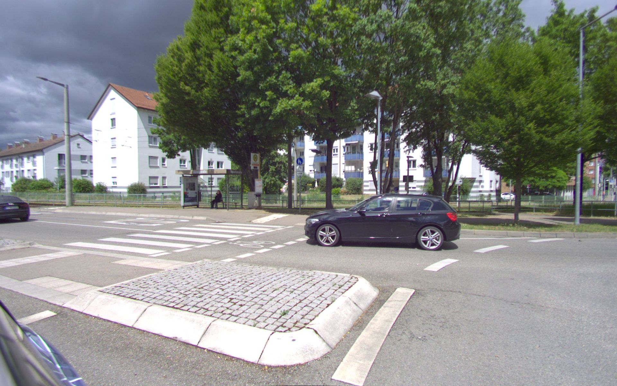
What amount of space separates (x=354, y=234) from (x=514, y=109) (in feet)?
24.8

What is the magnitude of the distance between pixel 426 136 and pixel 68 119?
26367mm

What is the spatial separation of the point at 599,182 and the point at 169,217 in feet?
185

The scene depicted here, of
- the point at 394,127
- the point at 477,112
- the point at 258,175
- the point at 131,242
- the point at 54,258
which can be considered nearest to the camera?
the point at 54,258

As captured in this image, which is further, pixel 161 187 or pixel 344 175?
pixel 344 175

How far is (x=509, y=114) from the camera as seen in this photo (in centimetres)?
1339

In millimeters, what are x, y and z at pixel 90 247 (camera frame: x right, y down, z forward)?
(-5760, 1457, 8647)

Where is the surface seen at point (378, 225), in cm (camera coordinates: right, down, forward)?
(198, 85, 844)

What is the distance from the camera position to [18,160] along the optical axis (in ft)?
216

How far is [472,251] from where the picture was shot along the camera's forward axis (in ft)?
26.5

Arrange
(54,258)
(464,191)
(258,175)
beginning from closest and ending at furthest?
(54,258) → (258,175) → (464,191)

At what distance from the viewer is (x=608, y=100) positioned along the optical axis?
13.4m

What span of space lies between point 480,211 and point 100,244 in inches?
406

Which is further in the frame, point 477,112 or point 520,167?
point 477,112

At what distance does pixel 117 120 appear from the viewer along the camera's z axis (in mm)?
45012

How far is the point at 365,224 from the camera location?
28.0ft

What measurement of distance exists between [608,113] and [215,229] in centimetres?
1667

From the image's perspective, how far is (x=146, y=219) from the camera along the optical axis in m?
16.3

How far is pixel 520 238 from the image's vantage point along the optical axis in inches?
401

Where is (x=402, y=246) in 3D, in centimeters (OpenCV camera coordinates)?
(266, 143, 866)

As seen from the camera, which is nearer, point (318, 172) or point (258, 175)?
point (258, 175)

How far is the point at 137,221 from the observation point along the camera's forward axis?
52.2 ft

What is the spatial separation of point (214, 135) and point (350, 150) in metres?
33.0
